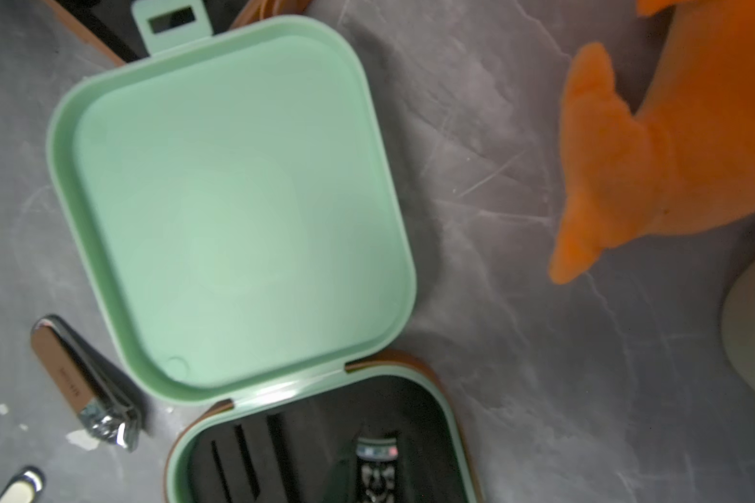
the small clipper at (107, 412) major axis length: 64mm
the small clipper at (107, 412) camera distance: 125mm
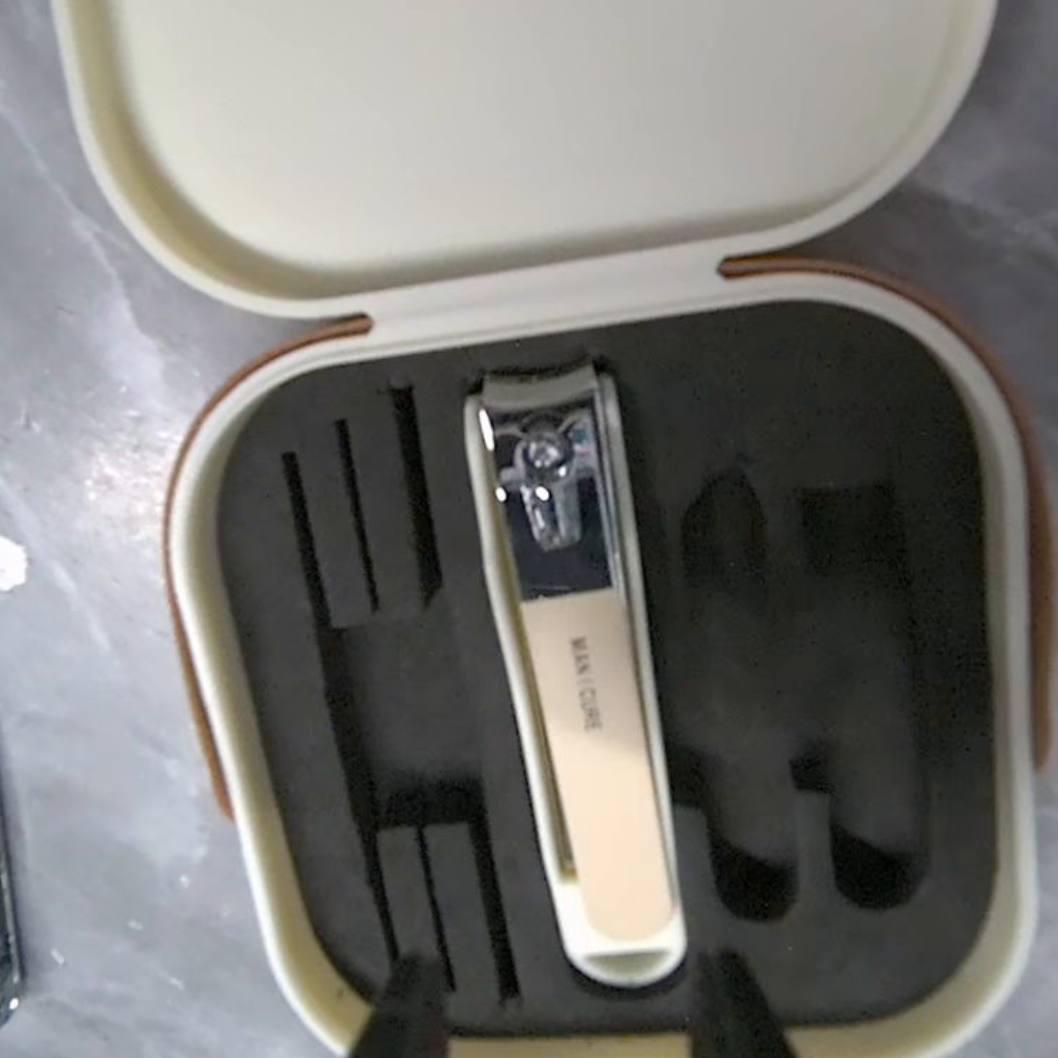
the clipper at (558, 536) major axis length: 84mm
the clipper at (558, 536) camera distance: 123mm
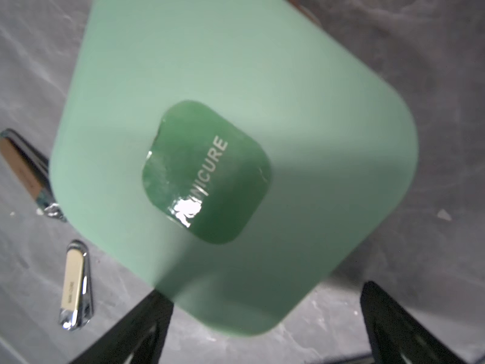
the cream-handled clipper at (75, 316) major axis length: 55mm
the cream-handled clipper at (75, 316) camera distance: 128mm
